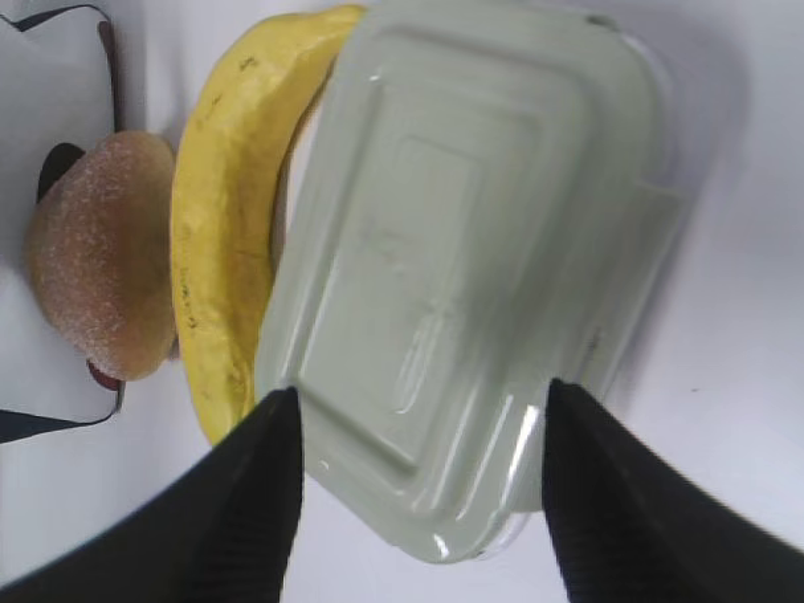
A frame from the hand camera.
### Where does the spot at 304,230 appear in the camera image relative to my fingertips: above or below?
above

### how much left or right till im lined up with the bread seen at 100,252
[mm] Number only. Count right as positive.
-135

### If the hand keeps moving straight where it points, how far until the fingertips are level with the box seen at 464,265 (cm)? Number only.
5

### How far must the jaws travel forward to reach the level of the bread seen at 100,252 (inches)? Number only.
7

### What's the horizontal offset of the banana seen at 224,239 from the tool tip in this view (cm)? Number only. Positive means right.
-8

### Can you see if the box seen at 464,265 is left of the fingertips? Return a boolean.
false

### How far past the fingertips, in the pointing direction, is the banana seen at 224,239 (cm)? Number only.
16

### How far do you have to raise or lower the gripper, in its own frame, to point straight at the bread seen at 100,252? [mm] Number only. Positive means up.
-27

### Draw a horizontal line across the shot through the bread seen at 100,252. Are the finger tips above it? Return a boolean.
false

